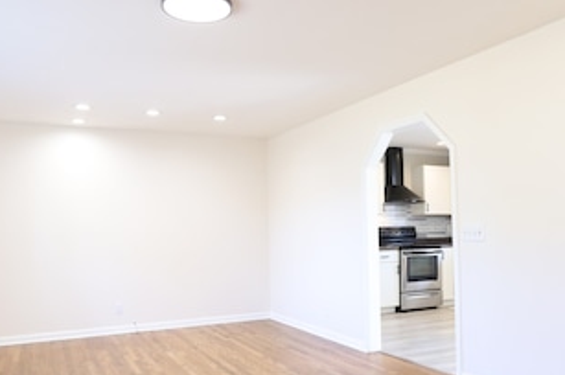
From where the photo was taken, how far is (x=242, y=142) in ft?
22.8

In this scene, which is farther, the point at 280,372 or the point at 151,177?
the point at 151,177

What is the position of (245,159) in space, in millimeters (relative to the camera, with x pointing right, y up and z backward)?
(-488, 363, -6946)

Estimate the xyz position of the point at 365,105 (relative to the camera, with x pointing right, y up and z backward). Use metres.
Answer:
(0.82, 0.79, -5.01)

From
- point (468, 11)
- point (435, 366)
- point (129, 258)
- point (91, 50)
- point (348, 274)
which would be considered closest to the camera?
point (468, 11)

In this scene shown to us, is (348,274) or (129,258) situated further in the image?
(129,258)

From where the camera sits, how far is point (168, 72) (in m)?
4.10

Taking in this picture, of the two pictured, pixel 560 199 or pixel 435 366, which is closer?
pixel 560 199

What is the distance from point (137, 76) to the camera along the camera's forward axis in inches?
165

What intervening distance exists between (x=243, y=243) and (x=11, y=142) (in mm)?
2980

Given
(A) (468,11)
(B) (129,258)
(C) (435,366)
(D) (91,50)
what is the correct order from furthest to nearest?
(B) (129,258), (C) (435,366), (D) (91,50), (A) (468,11)

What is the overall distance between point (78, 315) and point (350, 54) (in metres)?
4.39

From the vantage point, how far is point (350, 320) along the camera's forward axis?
5.13 m

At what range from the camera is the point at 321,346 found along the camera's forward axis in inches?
201

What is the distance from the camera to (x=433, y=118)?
4.13m

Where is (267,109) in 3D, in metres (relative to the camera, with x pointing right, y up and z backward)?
(-0.14, 0.79, -5.34)

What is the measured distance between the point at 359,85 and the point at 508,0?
1.76 metres

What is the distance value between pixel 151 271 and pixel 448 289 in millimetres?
4391

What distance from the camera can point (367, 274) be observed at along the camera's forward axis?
16.0ft

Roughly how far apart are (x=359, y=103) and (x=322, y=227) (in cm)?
142

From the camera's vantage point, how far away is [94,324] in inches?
236

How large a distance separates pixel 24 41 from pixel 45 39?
15cm

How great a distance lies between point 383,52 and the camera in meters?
3.70
